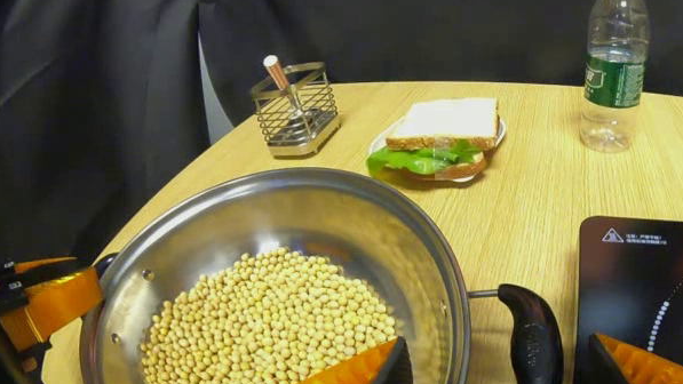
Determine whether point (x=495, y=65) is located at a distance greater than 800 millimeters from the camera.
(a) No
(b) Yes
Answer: (a)
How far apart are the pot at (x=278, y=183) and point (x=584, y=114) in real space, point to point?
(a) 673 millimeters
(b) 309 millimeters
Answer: (b)
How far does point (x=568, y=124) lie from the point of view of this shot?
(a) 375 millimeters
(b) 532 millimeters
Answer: (a)
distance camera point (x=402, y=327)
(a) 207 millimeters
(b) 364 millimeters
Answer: (a)
